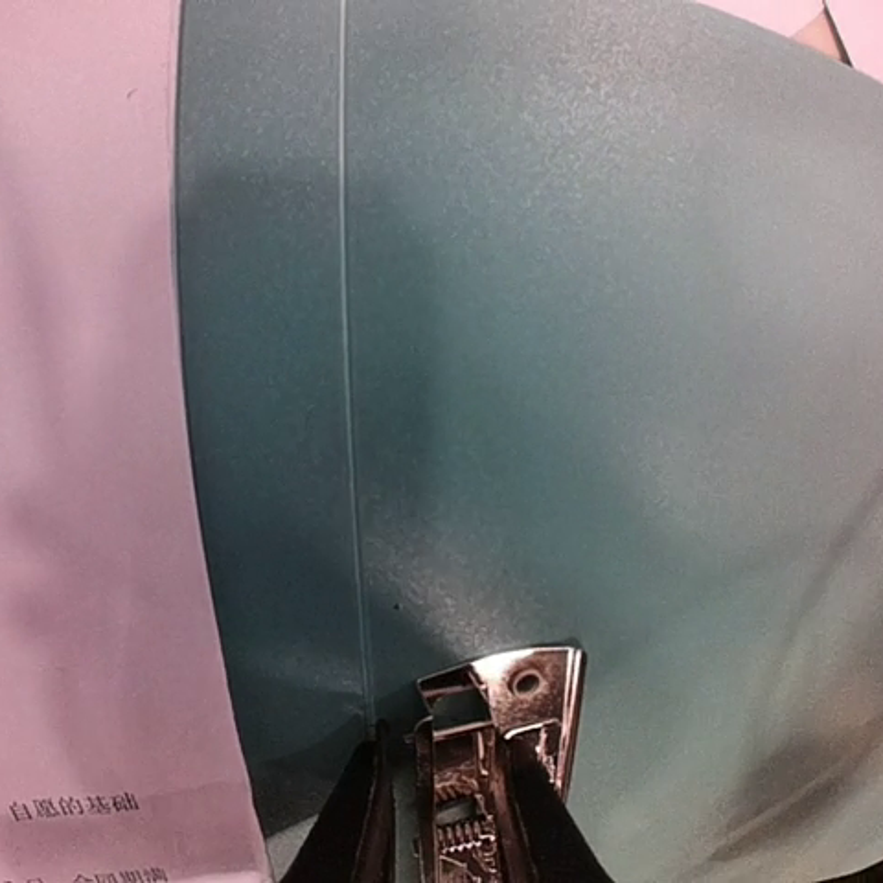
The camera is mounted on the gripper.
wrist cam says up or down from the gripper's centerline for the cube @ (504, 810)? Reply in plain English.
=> I don't see the cube anywhere in the frame.
